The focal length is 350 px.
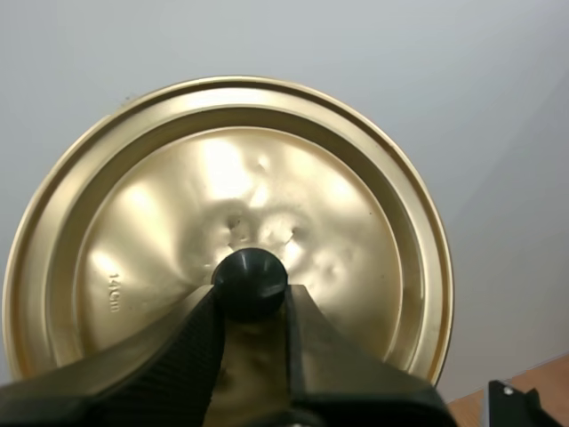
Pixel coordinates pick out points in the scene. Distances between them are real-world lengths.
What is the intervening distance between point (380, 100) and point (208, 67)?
0.23 meters

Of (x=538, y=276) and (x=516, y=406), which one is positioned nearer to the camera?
(x=516, y=406)

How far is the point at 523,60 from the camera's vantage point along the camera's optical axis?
0.50 meters

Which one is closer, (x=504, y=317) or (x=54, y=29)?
(x=54, y=29)

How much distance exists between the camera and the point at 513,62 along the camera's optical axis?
49.5 cm

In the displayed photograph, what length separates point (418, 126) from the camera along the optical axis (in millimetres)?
488

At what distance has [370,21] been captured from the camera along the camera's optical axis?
1.426ft

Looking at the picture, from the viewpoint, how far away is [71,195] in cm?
13.7

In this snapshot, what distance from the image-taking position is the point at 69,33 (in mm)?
357

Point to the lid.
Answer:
[347,214]

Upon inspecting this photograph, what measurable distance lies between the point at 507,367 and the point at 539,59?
1.748 ft

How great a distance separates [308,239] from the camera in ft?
0.50

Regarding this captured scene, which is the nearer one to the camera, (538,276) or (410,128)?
(410,128)

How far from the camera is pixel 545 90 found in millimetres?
517

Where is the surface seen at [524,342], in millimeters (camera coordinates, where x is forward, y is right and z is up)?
(631, 432, -240)

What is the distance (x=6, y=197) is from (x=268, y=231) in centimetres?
38.8

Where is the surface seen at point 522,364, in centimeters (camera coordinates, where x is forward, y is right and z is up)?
(64.1, 43.4, -28.4)

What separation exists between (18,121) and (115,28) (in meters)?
0.14
